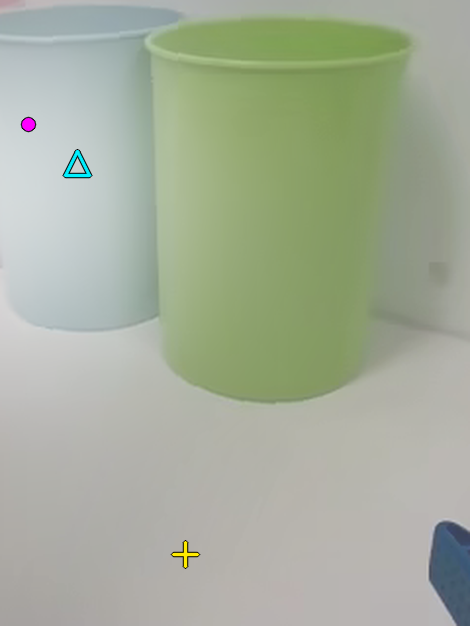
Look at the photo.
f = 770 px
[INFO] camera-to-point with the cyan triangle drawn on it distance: 529 millimetres
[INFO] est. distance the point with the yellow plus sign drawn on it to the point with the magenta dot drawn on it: 305 millimetres
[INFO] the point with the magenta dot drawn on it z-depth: 518 millimetres
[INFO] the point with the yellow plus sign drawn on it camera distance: 399 millimetres
